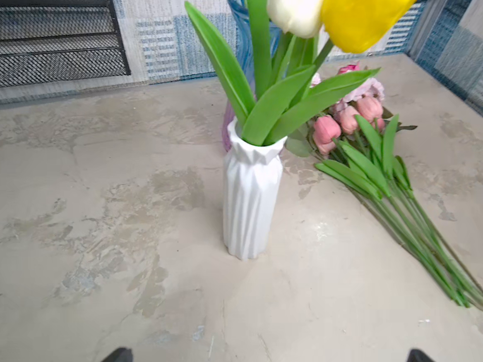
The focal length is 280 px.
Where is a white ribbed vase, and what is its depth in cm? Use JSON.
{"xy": [253, 166], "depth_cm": 24.8}
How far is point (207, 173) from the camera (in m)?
0.447
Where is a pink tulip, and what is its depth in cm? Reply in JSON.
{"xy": [328, 129], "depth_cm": 47.4}
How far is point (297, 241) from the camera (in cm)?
39.7
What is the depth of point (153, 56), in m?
0.546
